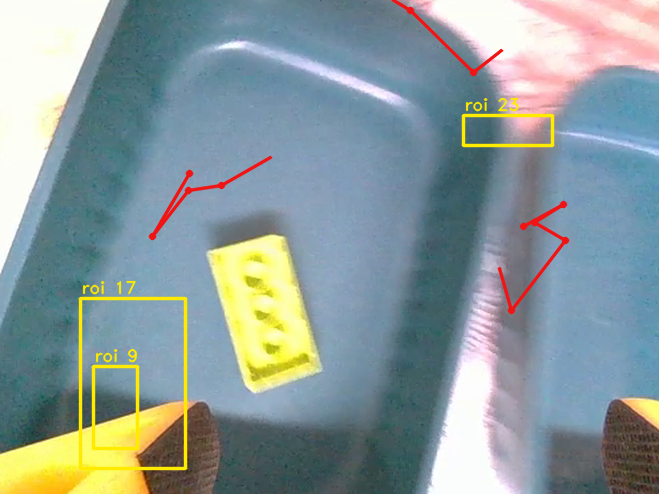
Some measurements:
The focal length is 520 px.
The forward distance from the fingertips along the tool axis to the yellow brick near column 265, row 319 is 13 cm.
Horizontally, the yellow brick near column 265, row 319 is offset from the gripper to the left.
